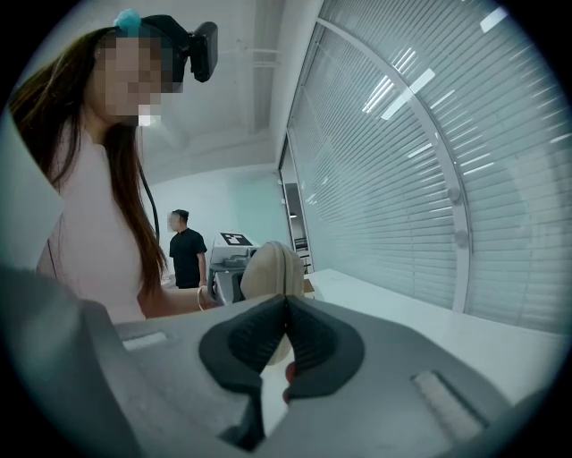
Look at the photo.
If I'm looking through this camera, how far away is point column 393, row 277 (feet)?
1.3
Estimate the distance that separates point column 175, row 184 and point column 187, row 194. Use feet.
1.3
Estimate the distance between the camera and point column 196, row 143. Use feet.
7.6
